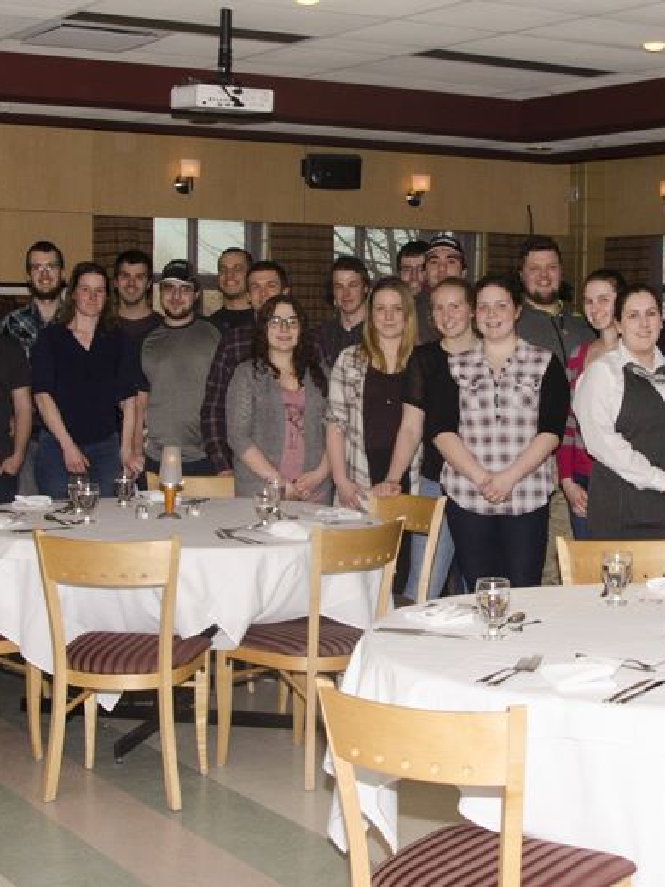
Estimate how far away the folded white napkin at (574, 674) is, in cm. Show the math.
Opposite edges: (539, 674), (619, 669)
True span ≈ 15.4 cm
Span in the image = sqrt((619 - 539)^2 + (674 - 669)^2) = 80 px
Focal length ≈ 1660 px
Distance = focal length * true span / span in the image = 1660 * 15.4 / 80 = 319.6 cm
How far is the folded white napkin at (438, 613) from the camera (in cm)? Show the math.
Opposite edges: (402, 621), (475, 609)
True span ≈ 16.7 cm
Span in the image = sqrt((475 - 402)^2 + (621 - 609)^2) = 74 px
Distance = focal length * true span / span in the image = 1660 * 16.7 / 74 = 374.6 cm
